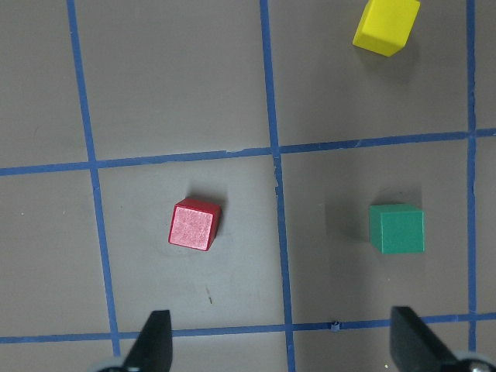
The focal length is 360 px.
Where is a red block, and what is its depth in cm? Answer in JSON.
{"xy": [195, 217], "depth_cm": 42.1}
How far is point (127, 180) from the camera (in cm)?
47.1
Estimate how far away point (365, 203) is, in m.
0.459
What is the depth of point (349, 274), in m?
0.472
